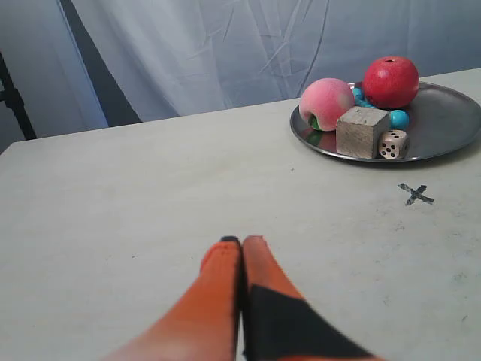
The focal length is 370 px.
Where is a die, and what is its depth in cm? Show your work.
Pixel: (393, 141)
Opposite edges: (379, 144), (409, 144)
Size in pixels = 409 - 379 = 30 px
True size ≈ 3.6 cm
Depth = focal length × true size / size in pixels = 370 × 3.6 / 30 = 44.4 cm
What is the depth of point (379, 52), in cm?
79.4
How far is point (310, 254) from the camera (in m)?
0.358
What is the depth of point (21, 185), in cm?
56.8
